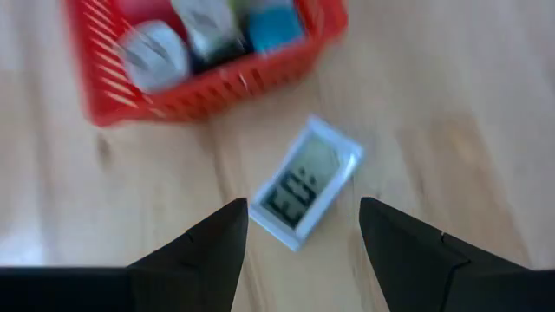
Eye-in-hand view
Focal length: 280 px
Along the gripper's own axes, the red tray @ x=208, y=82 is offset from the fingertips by 0.037 m to the left, 0.046 m up and 0.013 m forward.
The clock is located 0.029 m from the end effector's fingertips.
